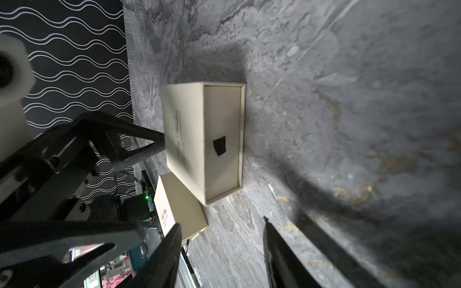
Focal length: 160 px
Q1. How far ahead of the fingertips is the box @ x=202, y=107, measured along the gripper's pointing direction?
A1. about 3 cm

Q2. quick check: the box @ x=202, y=107 left or right of the tool tip
A2. left

Q3. up or down in the picture so the gripper points at the box @ x=202, y=107
A3. up

